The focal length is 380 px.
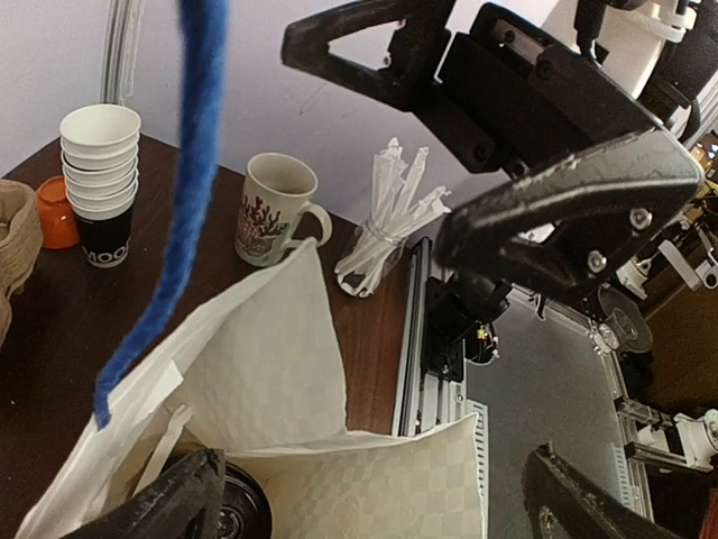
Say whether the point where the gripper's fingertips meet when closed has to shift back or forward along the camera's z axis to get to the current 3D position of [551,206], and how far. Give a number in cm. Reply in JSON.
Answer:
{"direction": "back", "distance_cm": 2.1}

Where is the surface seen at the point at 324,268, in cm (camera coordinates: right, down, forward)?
(-6.8, -1.9, 57.2)

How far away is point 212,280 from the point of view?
1.547ft

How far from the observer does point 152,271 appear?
435 millimetres

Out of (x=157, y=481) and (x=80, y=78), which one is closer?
(x=157, y=481)

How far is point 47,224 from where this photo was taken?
0.359m

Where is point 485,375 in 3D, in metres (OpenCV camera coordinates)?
(0.183, 0.149, 0.567)

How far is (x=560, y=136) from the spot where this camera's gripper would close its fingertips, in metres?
0.131

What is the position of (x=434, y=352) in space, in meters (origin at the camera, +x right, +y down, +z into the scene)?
(0.096, 0.104, 0.546)

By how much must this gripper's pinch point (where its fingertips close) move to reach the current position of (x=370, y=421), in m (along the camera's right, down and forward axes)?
(0.000, 0.117, 0.342)

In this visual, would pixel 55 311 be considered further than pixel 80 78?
No

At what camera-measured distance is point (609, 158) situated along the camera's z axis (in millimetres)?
75

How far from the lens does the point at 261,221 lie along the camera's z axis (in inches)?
17.80

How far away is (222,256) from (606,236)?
0.491m

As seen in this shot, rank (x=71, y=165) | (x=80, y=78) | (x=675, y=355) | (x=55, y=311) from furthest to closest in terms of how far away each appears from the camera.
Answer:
(x=675, y=355) → (x=80, y=78) → (x=55, y=311) → (x=71, y=165)

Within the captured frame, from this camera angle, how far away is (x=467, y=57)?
144 millimetres

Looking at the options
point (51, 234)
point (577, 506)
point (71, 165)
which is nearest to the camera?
point (577, 506)

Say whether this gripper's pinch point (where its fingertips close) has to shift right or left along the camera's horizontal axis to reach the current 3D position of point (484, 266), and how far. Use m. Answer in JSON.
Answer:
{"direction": "right", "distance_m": 0.026}

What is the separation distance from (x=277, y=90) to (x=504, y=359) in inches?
23.95

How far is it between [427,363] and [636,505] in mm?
524

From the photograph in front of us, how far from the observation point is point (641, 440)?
2.080ft

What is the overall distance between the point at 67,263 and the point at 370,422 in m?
0.438

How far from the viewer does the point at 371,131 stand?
619 millimetres

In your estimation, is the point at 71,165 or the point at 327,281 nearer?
the point at 71,165

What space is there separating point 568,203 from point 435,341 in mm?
499

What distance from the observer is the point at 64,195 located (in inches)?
14.57

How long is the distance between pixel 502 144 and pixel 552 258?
5.9 centimetres
